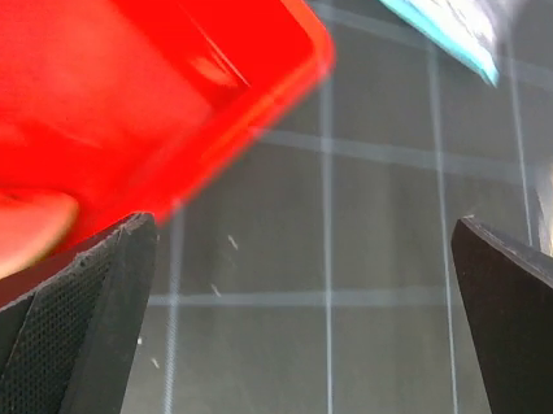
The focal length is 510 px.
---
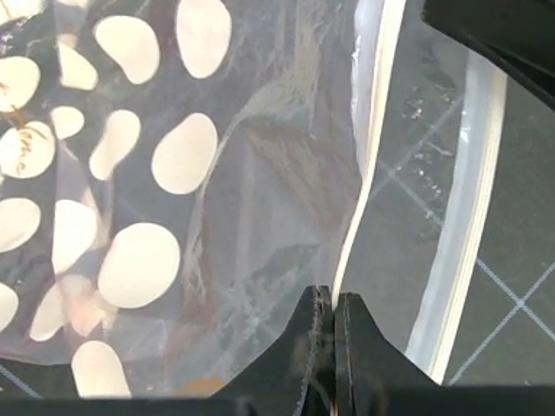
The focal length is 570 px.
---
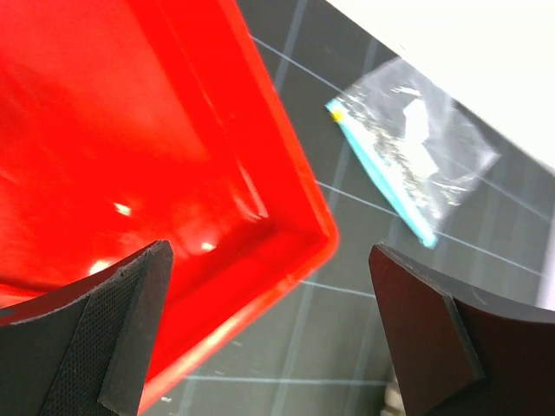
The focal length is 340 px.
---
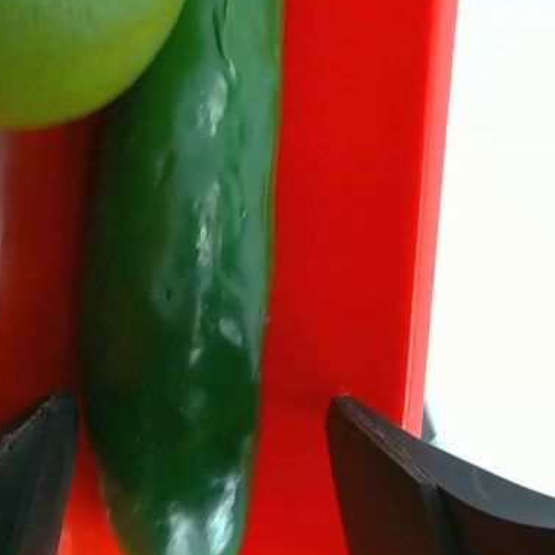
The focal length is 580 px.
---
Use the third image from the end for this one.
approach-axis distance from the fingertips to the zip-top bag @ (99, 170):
11.7 centimeters
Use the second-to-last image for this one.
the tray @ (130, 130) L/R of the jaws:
Left
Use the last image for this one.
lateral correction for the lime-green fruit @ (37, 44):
Left by 2.0 centimeters
